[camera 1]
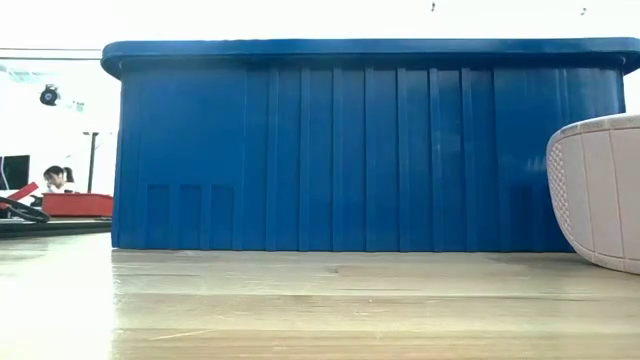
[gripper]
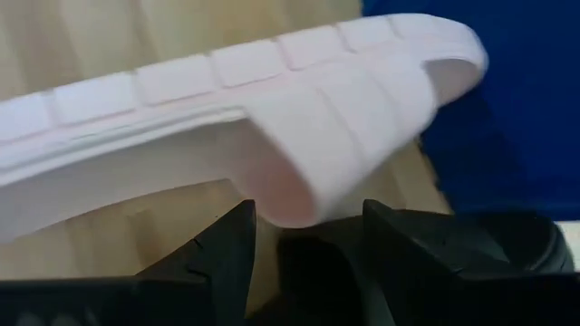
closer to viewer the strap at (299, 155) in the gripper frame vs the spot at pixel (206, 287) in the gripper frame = spot at pixel (206, 287) in the gripper frame
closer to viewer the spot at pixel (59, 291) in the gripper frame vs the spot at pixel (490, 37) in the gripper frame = spot at pixel (59, 291) in the gripper frame
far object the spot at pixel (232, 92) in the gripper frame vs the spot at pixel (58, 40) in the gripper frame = spot at pixel (58, 40) in the gripper frame
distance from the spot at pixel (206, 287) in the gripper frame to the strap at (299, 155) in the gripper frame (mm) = 55
